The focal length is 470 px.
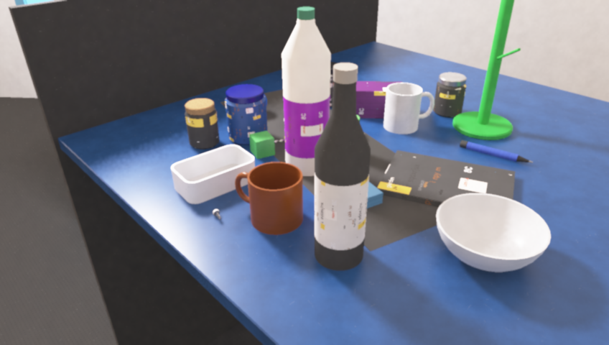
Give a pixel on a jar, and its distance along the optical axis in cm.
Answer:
(202, 123), 100.0 cm

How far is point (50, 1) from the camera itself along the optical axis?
3.232 feet

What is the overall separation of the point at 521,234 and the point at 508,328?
0.594ft

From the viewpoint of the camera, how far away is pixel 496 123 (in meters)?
1.10

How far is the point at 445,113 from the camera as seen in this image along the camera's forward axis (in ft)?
3.79

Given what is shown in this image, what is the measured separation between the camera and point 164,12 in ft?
3.79

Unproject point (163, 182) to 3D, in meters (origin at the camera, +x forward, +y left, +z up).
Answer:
(0.924, 0.276, -0.019)

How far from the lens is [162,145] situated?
1.05m

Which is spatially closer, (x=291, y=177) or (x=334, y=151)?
(x=334, y=151)

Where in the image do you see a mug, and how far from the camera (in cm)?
[273,203], 74.9 cm

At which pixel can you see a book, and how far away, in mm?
[442,179], 900 mm

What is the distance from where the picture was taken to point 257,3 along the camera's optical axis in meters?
1.33

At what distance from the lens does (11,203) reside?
99.98 inches

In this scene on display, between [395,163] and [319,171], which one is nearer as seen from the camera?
[319,171]

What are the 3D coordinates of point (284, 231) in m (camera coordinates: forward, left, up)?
(0.780, 0.034, -0.096)

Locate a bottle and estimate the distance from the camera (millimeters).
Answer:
(305, 90), 845 millimeters

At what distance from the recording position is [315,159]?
2.104 feet

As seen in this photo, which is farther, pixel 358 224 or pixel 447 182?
pixel 447 182

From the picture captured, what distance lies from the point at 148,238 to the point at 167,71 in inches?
19.23

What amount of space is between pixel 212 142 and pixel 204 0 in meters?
0.42

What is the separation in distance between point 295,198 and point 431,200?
255 millimetres
